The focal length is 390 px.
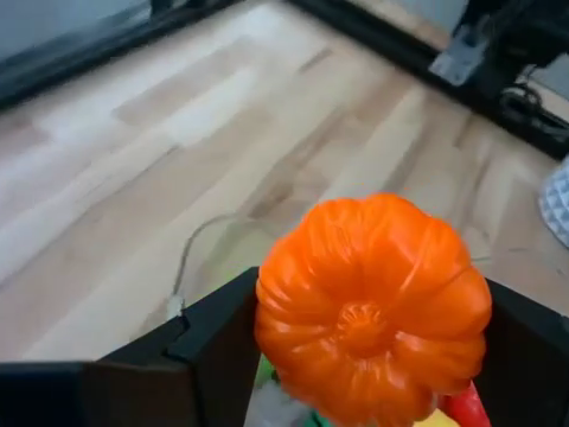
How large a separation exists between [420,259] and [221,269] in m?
0.261

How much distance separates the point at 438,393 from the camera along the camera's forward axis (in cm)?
7.6

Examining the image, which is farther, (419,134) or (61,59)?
(419,134)

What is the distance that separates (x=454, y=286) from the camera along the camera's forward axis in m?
0.072

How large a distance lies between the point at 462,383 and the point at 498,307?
1.7cm

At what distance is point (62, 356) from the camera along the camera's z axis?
265mm

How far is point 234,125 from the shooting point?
0.415m

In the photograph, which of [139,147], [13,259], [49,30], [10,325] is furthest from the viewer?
[49,30]

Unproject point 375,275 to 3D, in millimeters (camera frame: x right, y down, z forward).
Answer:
(18, 12, 74)

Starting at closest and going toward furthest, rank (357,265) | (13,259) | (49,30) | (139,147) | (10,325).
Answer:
(357,265), (10,325), (13,259), (139,147), (49,30)

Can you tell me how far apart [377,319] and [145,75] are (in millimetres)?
429

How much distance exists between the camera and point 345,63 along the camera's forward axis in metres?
0.523

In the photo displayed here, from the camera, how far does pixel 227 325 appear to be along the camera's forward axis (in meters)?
0.075

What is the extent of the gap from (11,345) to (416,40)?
587mm

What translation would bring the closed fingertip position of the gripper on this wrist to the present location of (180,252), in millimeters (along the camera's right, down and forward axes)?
(-104, 11, 214)

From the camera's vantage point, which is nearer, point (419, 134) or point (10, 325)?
point (10, 325)

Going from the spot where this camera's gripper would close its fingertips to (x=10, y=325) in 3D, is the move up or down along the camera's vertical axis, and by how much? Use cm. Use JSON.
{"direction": "down", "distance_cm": 5.4}

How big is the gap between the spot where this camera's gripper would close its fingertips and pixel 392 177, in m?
0.329

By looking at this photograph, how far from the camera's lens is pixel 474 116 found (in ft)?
1.678

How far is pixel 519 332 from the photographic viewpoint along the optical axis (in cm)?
6.9

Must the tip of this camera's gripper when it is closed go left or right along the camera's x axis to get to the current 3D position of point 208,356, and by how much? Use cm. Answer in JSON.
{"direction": "left", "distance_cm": 3.4}

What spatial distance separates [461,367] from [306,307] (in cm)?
3.3

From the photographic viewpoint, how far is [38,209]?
0.321 meters

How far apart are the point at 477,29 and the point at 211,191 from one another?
403 millimetres

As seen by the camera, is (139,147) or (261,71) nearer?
(139,147)

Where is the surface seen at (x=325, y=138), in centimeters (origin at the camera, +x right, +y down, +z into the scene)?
(4.7, -8.4, 43.0)

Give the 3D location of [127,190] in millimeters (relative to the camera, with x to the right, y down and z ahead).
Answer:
(-134, -20, 345)
